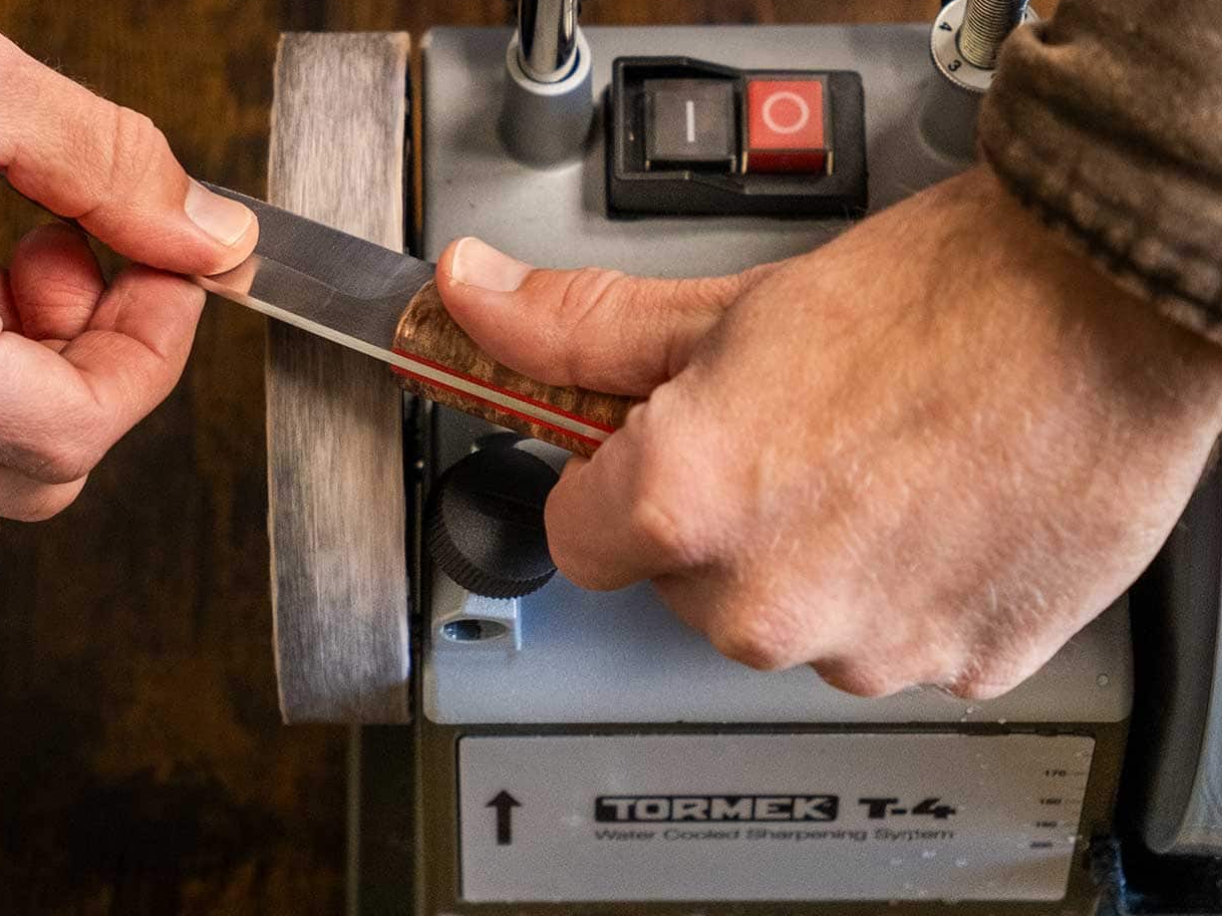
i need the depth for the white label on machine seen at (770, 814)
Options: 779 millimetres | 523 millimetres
523 millimetres
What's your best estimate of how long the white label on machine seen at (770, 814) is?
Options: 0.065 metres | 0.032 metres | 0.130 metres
0.130 metres
